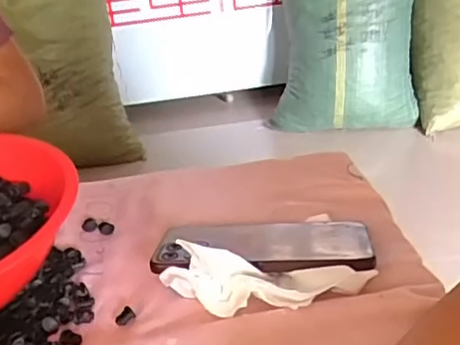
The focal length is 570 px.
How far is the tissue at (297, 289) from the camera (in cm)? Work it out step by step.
Edge pixels: (171, 267), (354, 295)
True size parallel to the image plane ≈ 12.5 cm
Apparent size = √((354 − 171)² + (295 − 267)²) = 185 px
Depth = focal length × true size ÷ apparent size = 570 × 12.5 ÷ 185 = 38.5 cm
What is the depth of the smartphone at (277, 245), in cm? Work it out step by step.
Edge pixels: (156, 249), (372, 245)
True size parallel to the image plane ≈ 16.5 cm
Apparent size = √((372 − 156)² + (249 − 245)²) = 216 px
Depth = focal length × true size ÷ apparent size = 570 × 16.5 ÷ 216 = 43.5 cm
